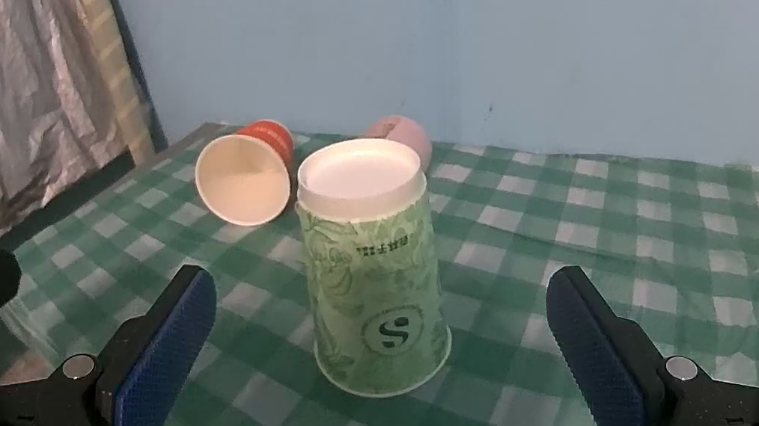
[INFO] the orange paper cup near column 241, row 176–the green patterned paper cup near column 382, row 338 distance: 26 centimeters
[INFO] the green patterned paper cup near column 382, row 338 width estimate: 7 centimeters
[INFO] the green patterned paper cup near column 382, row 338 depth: 22 centimeters
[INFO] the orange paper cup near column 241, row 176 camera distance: 43 centimeters
